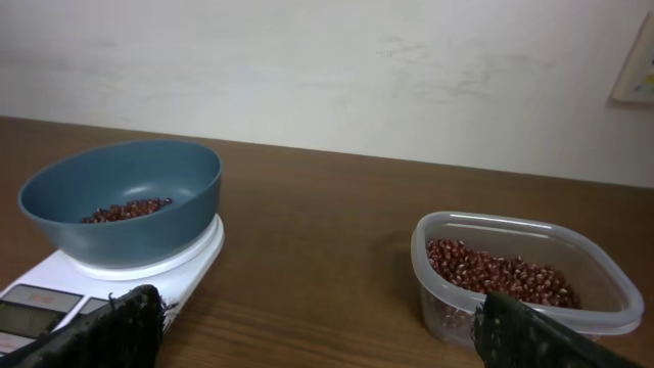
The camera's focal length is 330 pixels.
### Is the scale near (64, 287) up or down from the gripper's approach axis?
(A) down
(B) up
(A)

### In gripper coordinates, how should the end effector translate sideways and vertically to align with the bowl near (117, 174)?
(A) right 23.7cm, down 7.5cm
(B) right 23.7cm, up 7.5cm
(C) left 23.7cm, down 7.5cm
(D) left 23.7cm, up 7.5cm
(C)

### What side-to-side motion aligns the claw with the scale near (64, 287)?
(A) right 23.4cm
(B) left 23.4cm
(B)

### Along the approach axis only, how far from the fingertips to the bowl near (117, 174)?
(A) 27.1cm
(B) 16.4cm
(A)

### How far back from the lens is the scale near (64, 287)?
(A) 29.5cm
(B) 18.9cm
(A)

